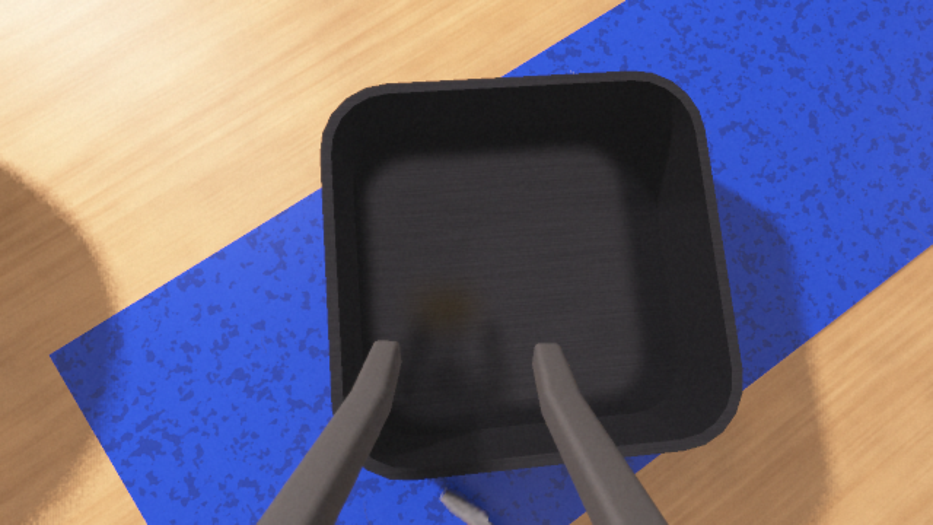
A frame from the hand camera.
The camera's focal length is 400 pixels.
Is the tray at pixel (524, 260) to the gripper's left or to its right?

From the hand's current position, the tray at pixel (524, 260) is to the right.

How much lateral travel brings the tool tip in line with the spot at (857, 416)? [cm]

The lateral shift required before the jaws line up with the spot at (857, 416) is 20.1 centimeters right.

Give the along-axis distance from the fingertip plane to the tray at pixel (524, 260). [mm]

Along where the gripper points, the separation between its tips and the tray at pixel (524, 260) is 83 millimeters.

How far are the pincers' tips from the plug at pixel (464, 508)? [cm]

Distance from the claw tips to the plug at pixel (464, 508) is estimated at 10.1 centimeters.

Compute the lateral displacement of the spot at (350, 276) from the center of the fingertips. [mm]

The lateral offset of the spot at (350, 276) from the gripper fingertips is 53 millimeters left.

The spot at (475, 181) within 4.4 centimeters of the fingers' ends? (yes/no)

no

